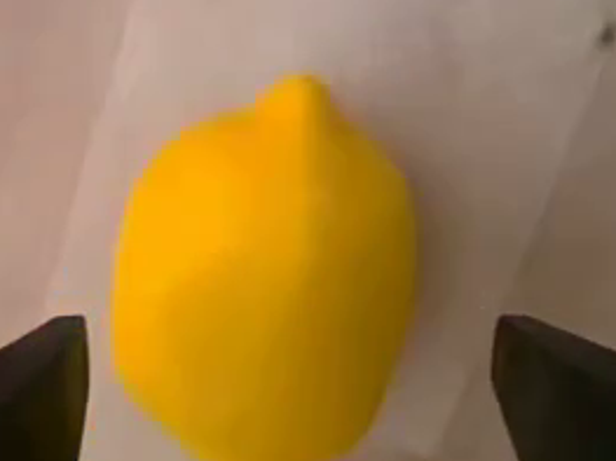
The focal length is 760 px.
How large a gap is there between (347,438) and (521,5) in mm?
88

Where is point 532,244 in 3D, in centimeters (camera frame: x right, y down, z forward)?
(4.5, 0.3, 15.8)

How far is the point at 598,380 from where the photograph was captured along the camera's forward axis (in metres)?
0.087

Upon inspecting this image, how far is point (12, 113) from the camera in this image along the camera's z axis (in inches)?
6.45

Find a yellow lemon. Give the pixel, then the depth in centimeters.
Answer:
(265, 272), 11.6 centimeters

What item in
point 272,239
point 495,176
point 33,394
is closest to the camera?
point 33,394

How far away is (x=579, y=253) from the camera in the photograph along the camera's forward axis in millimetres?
158

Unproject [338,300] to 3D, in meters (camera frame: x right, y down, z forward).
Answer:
(0.004, 0.011, 0.122)

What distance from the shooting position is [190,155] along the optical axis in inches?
4.89

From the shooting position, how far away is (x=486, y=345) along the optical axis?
162 millimetres

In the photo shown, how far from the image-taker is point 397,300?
0.133 metres

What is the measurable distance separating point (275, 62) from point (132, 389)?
72 millimetres

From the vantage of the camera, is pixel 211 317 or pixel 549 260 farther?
pixel 549 260

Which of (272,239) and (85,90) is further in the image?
(85,90)

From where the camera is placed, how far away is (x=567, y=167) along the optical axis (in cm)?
15.5

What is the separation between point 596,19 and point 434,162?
0.040m

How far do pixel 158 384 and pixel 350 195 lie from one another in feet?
0.145

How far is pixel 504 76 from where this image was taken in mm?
154
